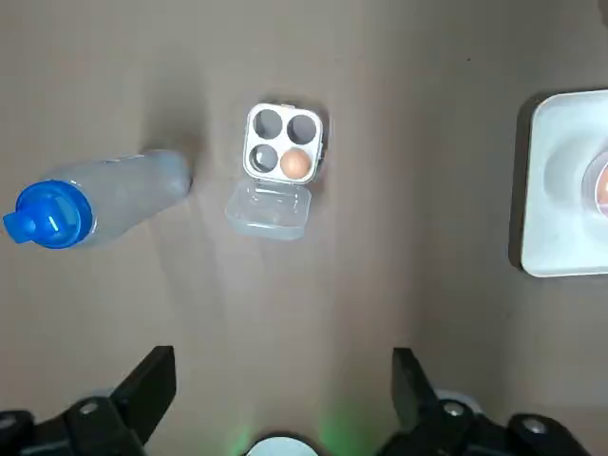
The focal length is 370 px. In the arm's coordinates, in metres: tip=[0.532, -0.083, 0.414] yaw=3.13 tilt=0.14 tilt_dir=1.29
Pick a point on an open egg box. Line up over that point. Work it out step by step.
Open egg box: at (283, 142)
Where the gripper would land: (314, 196)
Gap right in the picture ≈ -0.041 m
Gap up in the picture ≈ 0.080 m
Picture right, in the arm's axes = (cos(yaw), sin(yaw)) = (cos(3.13), sin(3.13)) = (-1.000, 0.012)
Picture up, in the arm's axes = (-sin(yaw), cos(yaw)) = (-0.012, -1.000)
Move = gap right × picture right + gap up × picture up = -0.041 × (-1.000, 0.012) + 0.080 × (-0.012, -1.000) = (0.040, -0.080) m
New position = tip + move = (0.532, -0.083) + (0.040, -0.080) = (0.572, -0.163) m
Length of the move = √(0.040² + (-0.080)²) = 0.089 m
Lined up already (within 0.02 m)? 0.089 ≥ 0.02, so no
